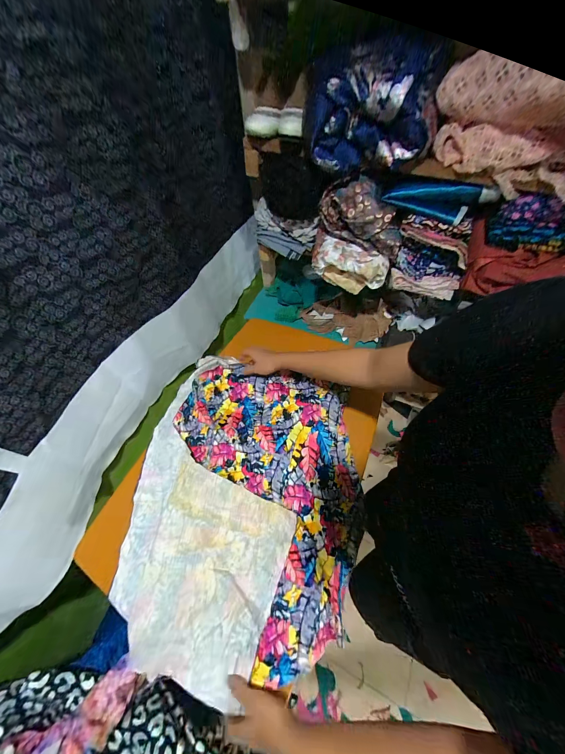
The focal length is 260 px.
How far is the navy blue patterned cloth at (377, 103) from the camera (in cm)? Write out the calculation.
Edge pixels: (304, 111), (437, 111)
Real size ≈ 26.2 cm
Size in pixels = 437 - 304 = 133 px
Distance from the camera = focal length * real size / size in pixels = 260 * 26.2 / 133 = 51.2 cm
